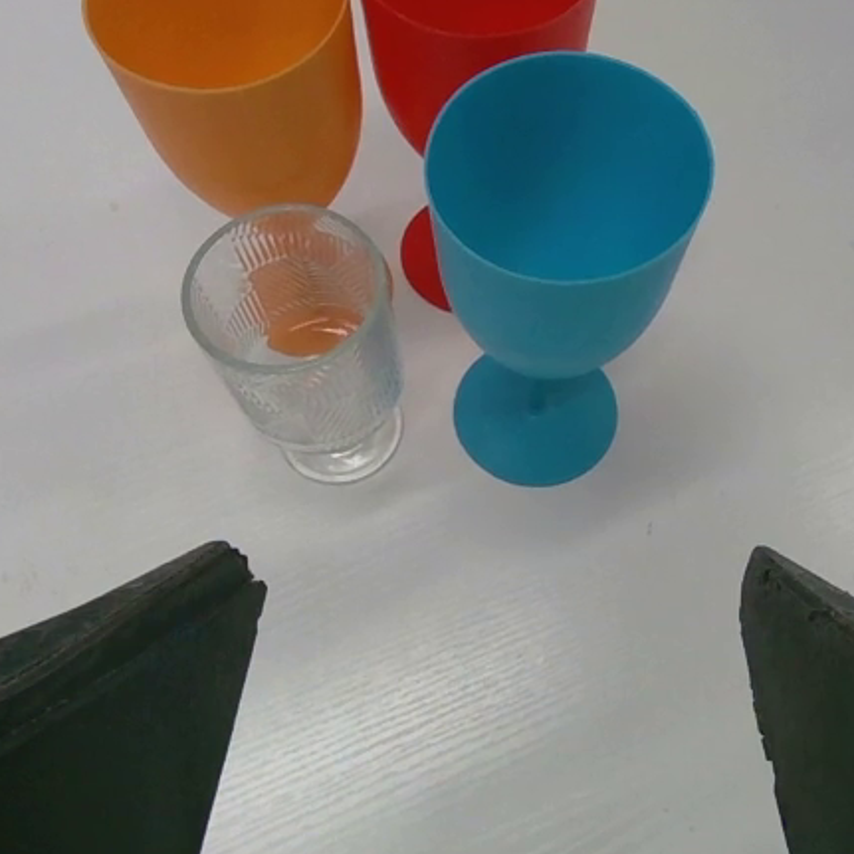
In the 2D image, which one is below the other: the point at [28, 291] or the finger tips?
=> the finger tips
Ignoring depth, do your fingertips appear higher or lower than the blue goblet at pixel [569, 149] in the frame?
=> lower
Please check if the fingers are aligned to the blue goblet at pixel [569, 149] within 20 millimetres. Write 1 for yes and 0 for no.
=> 0
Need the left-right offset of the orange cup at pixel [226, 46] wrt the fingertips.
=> 104 millimetres left
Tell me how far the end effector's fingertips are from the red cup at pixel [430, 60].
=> 192 millimetres
